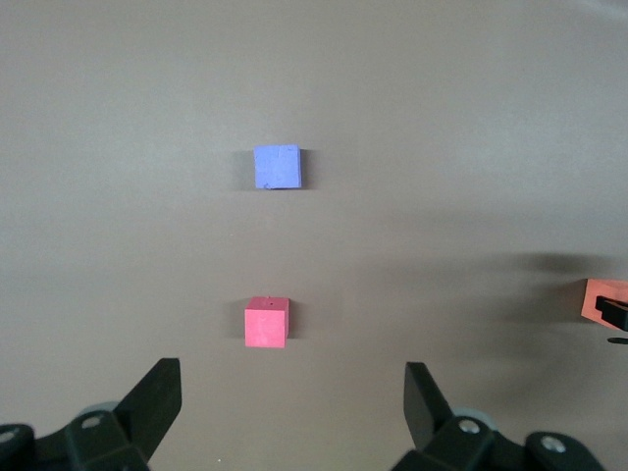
What is the two-direction offset between the gripper axis and the purple cube seen at (279, 167)? Reply in plain English. Jog 0.043 meters to the left and 0.130 meters up.
Determine if the end effector, advanced 0.6 meters along its pointing direction, would still be short of the purple cube seen at (279, 167). True or false? false
how far ahead along the gripper direction is the pinkish-red cube seen at (266, 322)
Reply in plain English. Still 0.394 meters.
Would you need to slide right to line up with the pinkish-red cube seen at (266, 322)? True or false? false
